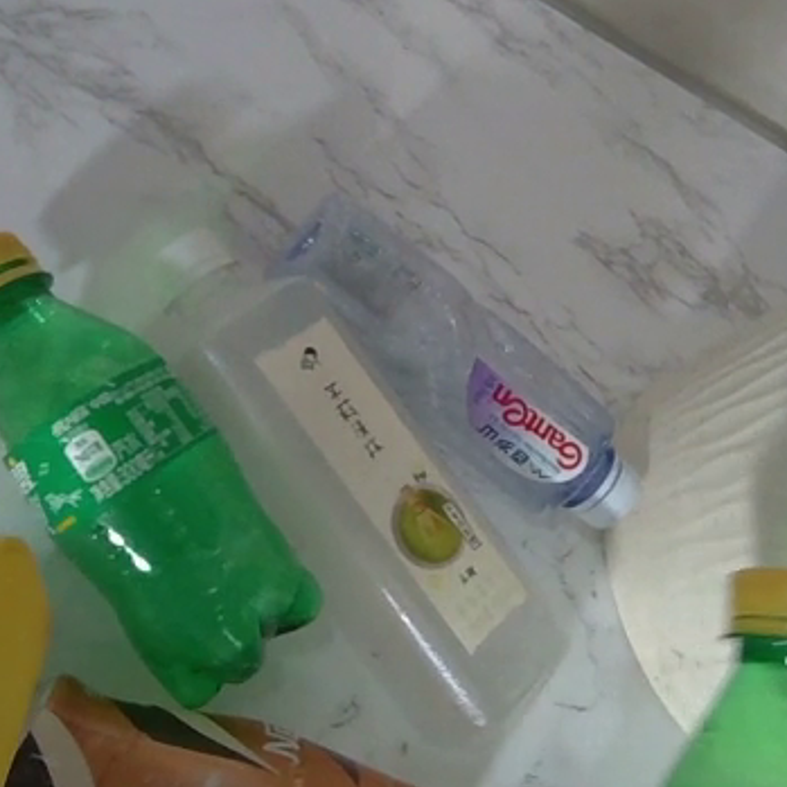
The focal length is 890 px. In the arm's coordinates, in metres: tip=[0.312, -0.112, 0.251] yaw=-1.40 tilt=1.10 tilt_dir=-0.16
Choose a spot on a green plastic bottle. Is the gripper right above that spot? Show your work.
Green plastic bottle: pixel (143, 497)
Spot straight below the gripper: (73, 701)
Error right in the picture ≈ 0.004 m
Error up in the picture ≈ 0.054 m
Picture right, in the arm's axes = (cos(yaw), sin(yaw)) = (cos(-1.40), sin(-1.40)) = (0.170, -0.985)
Picture up, in the arm's axes = (-sin(yaw), cos(yaw)) = (0.985, 0.170)
Move = error right · picture right + error up · picture up = 0.004 · (0.170, -0.985) + 0.054 · (0.985, 0.170) = (0.054, 0.005) m
New position = tip + move = (0.312, -0.112) + (0.054, 0.005) = (0.366, -0.107) m
Distance to move = √(0.054² + 0.005²) = 0.054 m
Lined up (within 0.02 m)? 0.054 ≥ 0.02, so no
